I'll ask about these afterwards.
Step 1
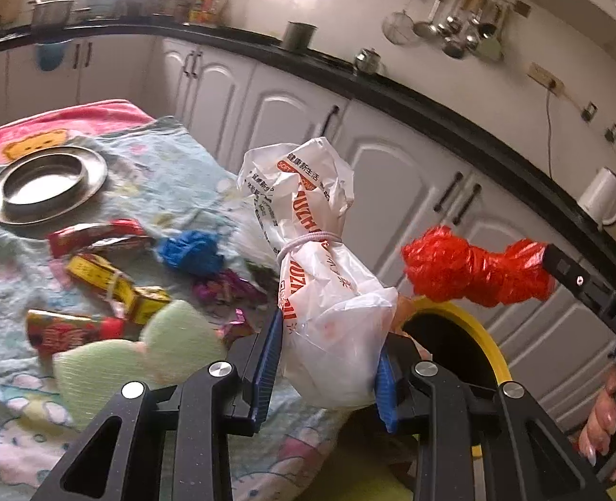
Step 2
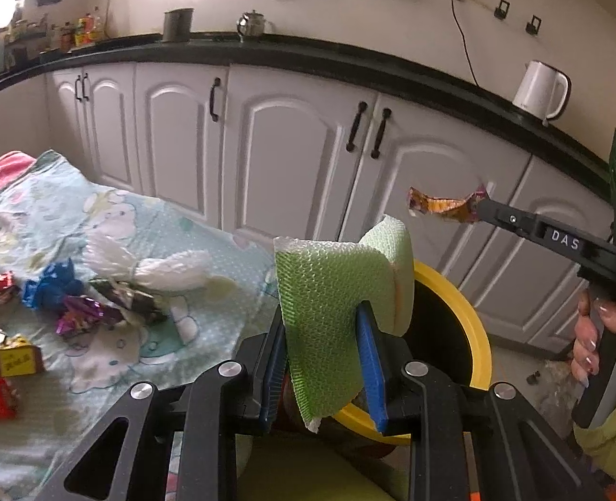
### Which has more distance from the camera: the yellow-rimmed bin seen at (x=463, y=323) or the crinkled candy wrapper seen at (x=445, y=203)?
The yellow-rimmed bin

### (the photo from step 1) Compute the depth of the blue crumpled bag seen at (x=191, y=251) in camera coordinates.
Approx. 26.2 centimeters

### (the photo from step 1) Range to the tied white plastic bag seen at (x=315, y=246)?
Approx. 13.2 centimeters

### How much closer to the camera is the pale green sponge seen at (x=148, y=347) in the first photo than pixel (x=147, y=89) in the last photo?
58.2 centimeters

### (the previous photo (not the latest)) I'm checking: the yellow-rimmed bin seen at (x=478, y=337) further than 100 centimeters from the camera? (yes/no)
No

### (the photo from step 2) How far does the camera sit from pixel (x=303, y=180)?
Approx. 77.9 centimeters

